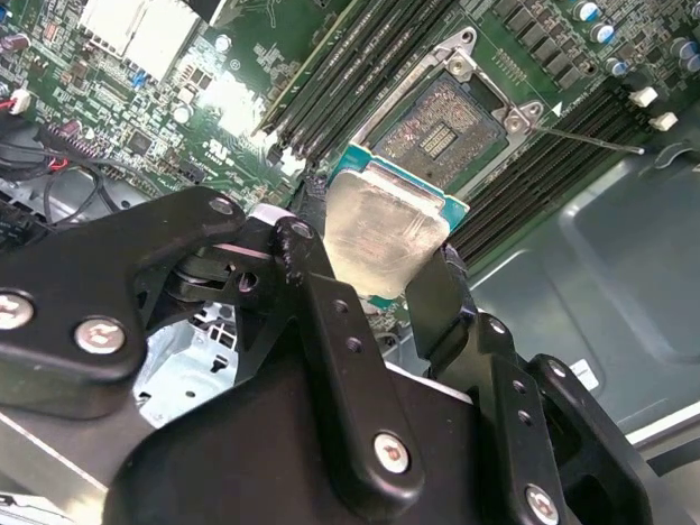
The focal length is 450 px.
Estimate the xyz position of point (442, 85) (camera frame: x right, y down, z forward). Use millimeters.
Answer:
(49, -94, 235)

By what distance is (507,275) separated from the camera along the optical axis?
0.945 feet

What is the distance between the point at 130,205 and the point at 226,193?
73 mm

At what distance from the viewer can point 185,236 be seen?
0.291 feet

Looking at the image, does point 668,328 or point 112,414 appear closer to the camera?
point 112,414

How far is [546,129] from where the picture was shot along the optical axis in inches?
9.22

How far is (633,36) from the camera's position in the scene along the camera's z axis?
223mm

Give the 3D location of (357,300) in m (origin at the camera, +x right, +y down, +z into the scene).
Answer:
(0.001, 0.008, 0.091)

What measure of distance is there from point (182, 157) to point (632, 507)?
0.259m

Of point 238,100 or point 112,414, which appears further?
point 238,100

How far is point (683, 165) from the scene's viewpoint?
0.232 metres

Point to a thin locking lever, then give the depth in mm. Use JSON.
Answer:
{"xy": [583, 138], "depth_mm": 247}

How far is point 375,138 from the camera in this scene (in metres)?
0.252

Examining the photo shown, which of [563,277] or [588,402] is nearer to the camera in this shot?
[588,402]

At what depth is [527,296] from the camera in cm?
26.4

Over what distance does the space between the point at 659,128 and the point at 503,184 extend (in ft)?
0.271

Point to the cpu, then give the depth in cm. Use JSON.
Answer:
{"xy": [381, 235], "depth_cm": 14.7}

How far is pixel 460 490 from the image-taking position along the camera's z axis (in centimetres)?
7.0

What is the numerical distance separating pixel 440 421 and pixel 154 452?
5.0 cm
